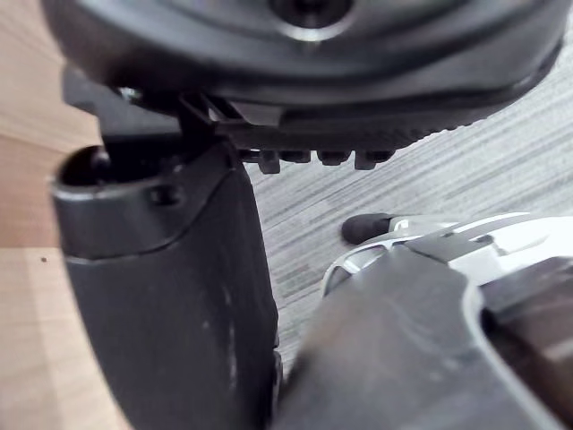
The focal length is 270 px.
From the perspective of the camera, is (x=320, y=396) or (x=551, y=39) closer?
(x=551, y=39)

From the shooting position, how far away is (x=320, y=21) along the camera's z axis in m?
0.041

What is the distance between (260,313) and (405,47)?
68mm

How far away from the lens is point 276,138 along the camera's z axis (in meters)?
0.078

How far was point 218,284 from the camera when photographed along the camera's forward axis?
58mm

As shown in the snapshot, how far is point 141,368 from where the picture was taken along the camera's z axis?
0.054 metres

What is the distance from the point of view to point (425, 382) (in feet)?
0.180

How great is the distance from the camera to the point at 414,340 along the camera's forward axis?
6.4 centimetres

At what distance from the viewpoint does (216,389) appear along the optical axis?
0.197 feet

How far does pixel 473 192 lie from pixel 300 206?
0.339 metres

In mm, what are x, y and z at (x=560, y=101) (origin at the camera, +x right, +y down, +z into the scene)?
(482, -215, 478)

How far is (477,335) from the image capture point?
6.0 cm

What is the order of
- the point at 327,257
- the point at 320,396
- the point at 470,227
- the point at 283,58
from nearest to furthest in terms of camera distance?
the point at 283,58, the point at 320,396, the point at 470,227, the point at 327,257

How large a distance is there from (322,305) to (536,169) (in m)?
0.571

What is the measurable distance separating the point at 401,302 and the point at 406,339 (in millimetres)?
18

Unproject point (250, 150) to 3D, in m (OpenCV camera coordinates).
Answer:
(-0.015, -0.024, 0.094)

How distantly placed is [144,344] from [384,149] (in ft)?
0.267

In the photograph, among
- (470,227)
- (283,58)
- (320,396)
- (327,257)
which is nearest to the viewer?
(283,58)

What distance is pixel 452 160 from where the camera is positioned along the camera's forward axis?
1.715 feet

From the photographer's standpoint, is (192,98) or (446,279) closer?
(192,98)

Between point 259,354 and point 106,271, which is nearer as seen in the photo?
point 106,271

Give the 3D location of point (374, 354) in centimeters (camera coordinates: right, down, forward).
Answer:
(2.0, 3.3, 6.7)

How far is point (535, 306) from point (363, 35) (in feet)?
0.238
